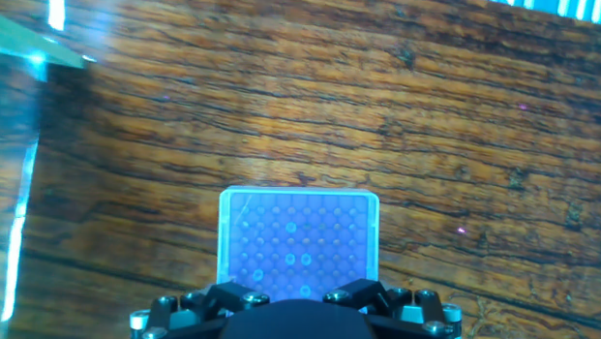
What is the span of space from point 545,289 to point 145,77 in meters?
0.49

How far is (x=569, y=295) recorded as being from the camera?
1.597 ft

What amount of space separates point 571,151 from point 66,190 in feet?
1.76

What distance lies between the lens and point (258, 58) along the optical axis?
1.489ft

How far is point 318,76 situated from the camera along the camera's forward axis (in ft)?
1.50

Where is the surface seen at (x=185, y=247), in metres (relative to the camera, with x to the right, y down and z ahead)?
(-0.120, 0.081, 0.459)

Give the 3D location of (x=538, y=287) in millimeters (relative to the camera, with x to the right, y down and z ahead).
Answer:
(263, 130, 484)

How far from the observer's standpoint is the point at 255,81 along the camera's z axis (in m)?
0.46

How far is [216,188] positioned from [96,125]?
0.14m

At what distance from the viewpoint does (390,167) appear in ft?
1.54

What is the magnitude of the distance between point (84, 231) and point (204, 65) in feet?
0.69

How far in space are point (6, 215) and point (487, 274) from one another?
50.7cm

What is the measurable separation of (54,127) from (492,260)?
48.0 cm

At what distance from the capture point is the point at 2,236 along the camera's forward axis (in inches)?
17.60

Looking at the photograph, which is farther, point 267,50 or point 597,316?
point 597,316

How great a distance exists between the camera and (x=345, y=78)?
46.1 cm

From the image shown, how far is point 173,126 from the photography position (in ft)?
1.48

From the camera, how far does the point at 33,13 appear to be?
43.8 centimetres

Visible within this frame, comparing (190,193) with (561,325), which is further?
(561,325)

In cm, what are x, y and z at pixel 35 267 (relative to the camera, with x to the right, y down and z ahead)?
(-27.0, 10.0, 45.1)

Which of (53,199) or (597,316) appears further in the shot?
(597,316)
